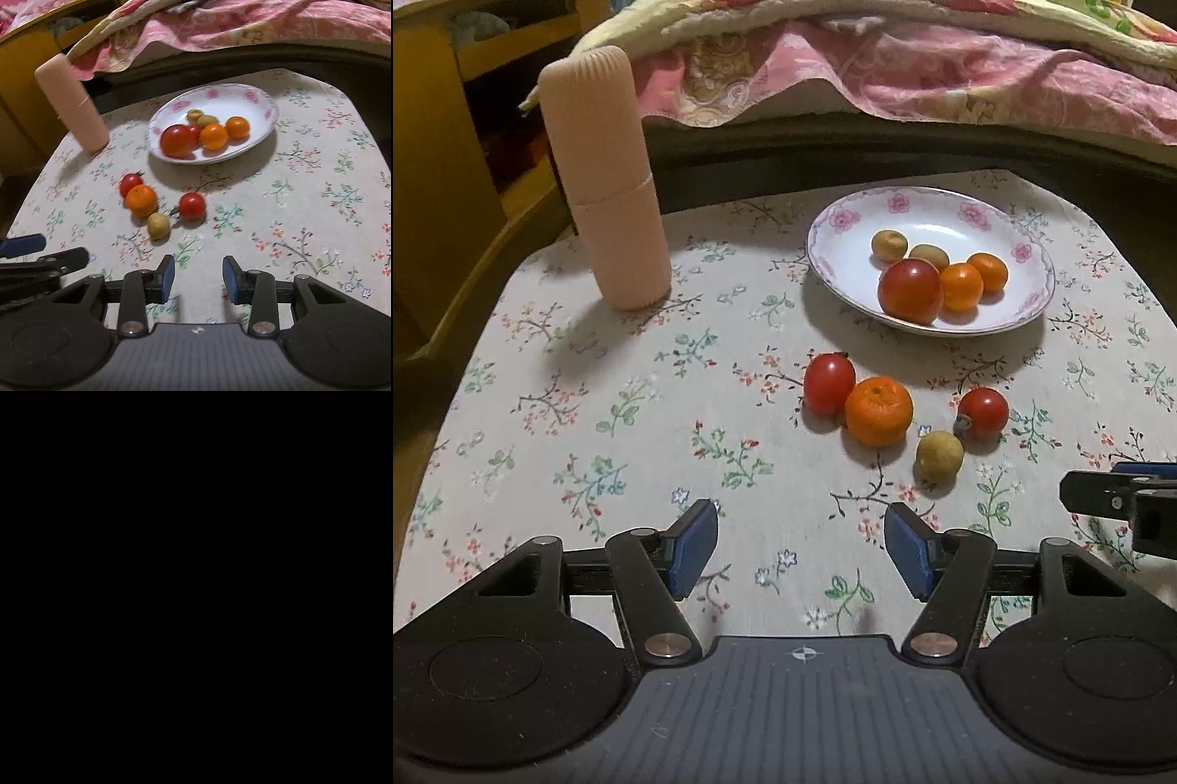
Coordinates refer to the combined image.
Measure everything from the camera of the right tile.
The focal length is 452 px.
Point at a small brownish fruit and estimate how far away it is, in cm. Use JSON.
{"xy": [939, 456], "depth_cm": 21.3}
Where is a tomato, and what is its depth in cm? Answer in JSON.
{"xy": [828, 382], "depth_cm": 23.5}
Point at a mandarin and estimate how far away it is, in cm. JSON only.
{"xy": [877, 411], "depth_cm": 22.1}
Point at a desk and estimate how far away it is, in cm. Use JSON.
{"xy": [594, 393], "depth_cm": 26.3}
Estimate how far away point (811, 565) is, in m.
0.202
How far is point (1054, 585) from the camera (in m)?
0.071
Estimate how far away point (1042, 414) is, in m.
0.247
